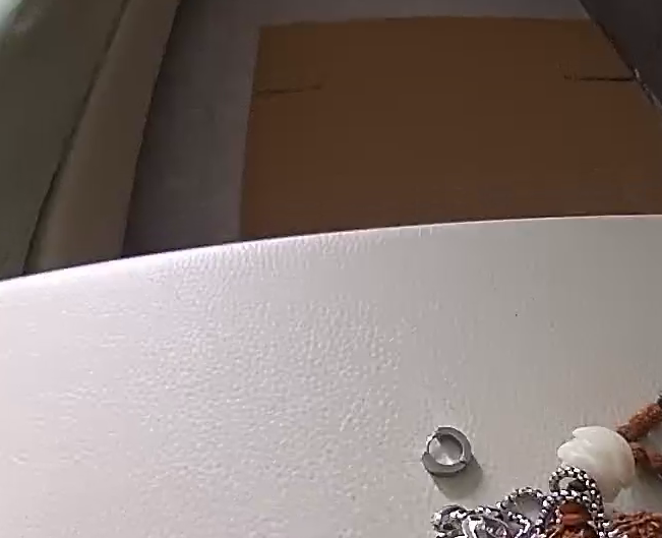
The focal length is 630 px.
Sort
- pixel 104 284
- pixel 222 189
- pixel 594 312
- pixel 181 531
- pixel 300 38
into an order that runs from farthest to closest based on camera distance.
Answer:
1. pixel 300 38
2. pixel 222 189
3. pixel 104 284
4. pixel 594 312
5. pixel 181 531

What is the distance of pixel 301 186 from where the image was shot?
2.888ft

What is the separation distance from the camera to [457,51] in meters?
1.084

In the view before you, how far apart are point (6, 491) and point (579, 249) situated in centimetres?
20.1

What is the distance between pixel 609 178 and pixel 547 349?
772 millimetres

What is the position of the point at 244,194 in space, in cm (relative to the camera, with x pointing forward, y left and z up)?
(88.1, 12.4, 10.7)

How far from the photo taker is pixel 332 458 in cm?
16.2

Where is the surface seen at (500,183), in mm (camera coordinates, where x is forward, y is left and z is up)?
(854, -232, 124)

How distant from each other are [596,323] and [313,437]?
9.3cm

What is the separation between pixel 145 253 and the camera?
0.826m

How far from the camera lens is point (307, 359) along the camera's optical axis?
18.3 centimetres

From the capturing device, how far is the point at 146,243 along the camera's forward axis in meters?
0.837

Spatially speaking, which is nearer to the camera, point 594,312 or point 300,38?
point 594,312

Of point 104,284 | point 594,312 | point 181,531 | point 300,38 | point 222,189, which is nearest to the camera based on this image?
point 181,531

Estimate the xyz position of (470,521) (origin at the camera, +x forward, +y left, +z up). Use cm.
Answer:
(13.3, -3.1, -5.8)

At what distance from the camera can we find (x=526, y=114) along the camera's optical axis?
3.137 feet

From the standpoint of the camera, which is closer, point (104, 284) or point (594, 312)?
point (594, 312)

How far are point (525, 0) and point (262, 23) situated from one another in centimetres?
54.1

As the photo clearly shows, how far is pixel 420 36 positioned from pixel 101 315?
41.51 inches

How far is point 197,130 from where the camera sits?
0.986m

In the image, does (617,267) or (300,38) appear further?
(300,38)

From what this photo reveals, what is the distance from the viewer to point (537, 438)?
16.0 centimetres

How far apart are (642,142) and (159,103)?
2.639 ft
